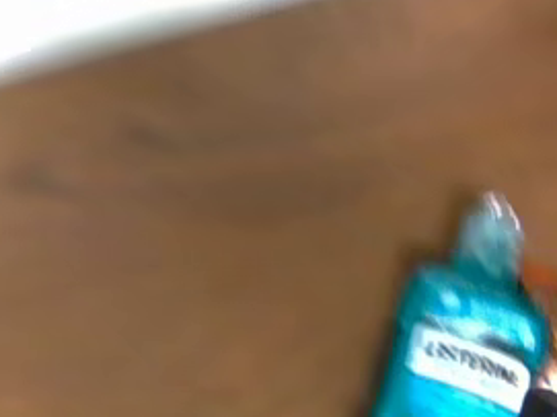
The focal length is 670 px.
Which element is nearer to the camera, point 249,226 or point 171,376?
point 171,376

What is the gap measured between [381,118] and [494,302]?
0.469 feet

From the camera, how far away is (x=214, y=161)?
16.69 inches

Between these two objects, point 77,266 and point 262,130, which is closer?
point 77,266

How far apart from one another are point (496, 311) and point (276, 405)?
12.7 centimetres

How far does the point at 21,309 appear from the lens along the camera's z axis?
14.38 inches

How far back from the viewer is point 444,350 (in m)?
0.366

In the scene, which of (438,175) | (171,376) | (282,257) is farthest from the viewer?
(438,175)

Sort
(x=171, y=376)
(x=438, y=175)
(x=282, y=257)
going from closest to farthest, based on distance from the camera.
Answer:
(x=171, y=376) < (x=282, y=257) < (x=438, y=175)

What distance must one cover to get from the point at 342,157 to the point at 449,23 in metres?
0.138

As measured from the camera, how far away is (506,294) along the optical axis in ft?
1.266

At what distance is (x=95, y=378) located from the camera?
0.358m

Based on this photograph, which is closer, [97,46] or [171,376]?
[171,376]

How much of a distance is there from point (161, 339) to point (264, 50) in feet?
0.694

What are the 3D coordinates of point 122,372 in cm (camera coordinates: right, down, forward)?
(-8.7, 9.2, 36.2)

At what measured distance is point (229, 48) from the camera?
0.460 meters

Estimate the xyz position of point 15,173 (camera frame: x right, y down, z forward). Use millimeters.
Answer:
(-164, -22, 397)

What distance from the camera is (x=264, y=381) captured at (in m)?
0.375

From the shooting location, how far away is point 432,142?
457mm

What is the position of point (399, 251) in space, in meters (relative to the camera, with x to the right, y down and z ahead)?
(0.071, 0.026, 0.422)

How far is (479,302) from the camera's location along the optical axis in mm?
378

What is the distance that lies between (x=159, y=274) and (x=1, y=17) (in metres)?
0.171

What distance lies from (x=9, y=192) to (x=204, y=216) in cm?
12.2
